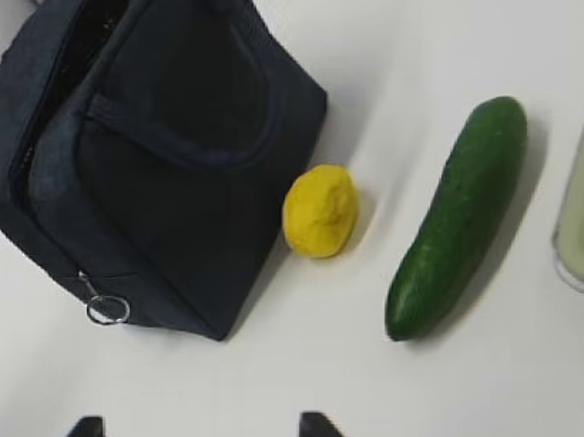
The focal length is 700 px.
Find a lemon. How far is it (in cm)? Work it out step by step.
Location: (321, 202)
Opposite edges: (321, 165), (321, 256)
Span in the image = 256 - 165 = 91 px
Physical span ≈ 6.3 cm
Depth = focal length · physical span / span in the image = 700 · 6.3 / 91 = 48.5 cm
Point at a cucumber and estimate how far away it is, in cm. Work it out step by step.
Location: (479, 178)
Opposite edges: (407, 340), (515, 101)
Span in the image = √((515 - 407)² + (340 - 101)²) = 262 px
Physical span ≈ 16.1 cm
Depth = focal length · physical span / span in the image = 700 · 16.1 / 262 = 43.0 cm
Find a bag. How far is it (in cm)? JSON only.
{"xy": [144, 131], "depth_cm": 40.3}
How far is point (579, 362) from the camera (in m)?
0.356
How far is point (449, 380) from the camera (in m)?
0.391
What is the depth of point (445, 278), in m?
0.391
